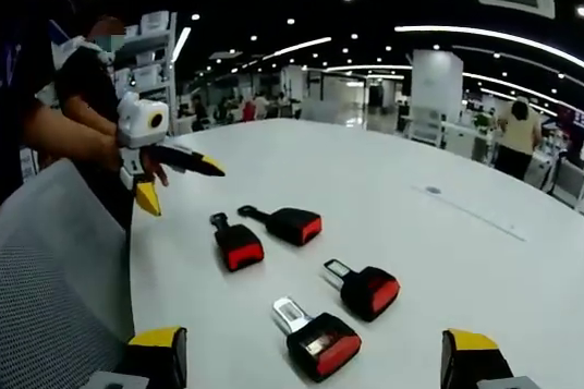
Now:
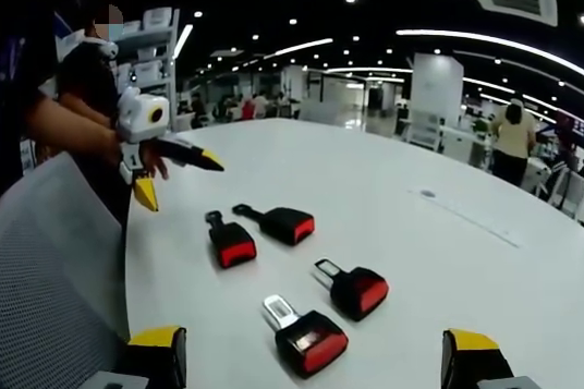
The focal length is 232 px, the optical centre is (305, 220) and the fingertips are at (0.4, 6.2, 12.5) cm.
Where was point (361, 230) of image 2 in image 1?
[368, 229]
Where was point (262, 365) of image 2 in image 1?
[271, 368]
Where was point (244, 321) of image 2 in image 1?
[253, 325]
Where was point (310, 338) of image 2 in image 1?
[323, 341]
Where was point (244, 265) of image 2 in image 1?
[252, 267]
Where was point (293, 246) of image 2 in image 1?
[301, 247]
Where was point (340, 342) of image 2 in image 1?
[353, 344]
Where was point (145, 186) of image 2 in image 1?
[147, 191]
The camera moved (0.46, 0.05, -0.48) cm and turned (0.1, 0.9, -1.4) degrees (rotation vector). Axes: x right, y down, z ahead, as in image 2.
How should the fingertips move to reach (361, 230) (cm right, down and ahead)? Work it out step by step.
Match in image 1: (368, 229)
Lens distortion: small
Corrected for the turn = (368, 229) rotated by (-0.1, -0.9, 1.4) degrees = (364, 231)
Parallax in x = 364 - 361 = 3 px, too small to triangulate
Estimated depth ≈ 36.5 cm
Right of the camera = (x - centre x) · depth / focal length = (361 - 305) · 36.5 / 232 = 8.8 cm
Down from the camera = (y - centre y) · depth / focal length = (230 - 220) · 36.5 / 232 = 1.6 cm
Offset = (right, down, depth) - fingertips = (8.8, 1.6, 36.5) - (0.4, 6.2, 12.5) = (8.4, -4.6, 24.0) cm
Is that point where the fingertips would close? no
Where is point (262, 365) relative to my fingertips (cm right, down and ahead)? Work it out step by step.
Match in image 1: (271, 368)
Lens distortion: too large to triangulate
Estimated depth ≈ 17.3 cm
Right of the camera ≈ -3.9 cm
Down from the camera ≈ 12.8 cm
Offset = (right, down, depth) - fingertips = (-3.9, 12.8, 17.3) - (0.4, 6.2, 12.5) = (-4.3, 6.6, 4.8) cm
Is that point where the fingertips would close? no
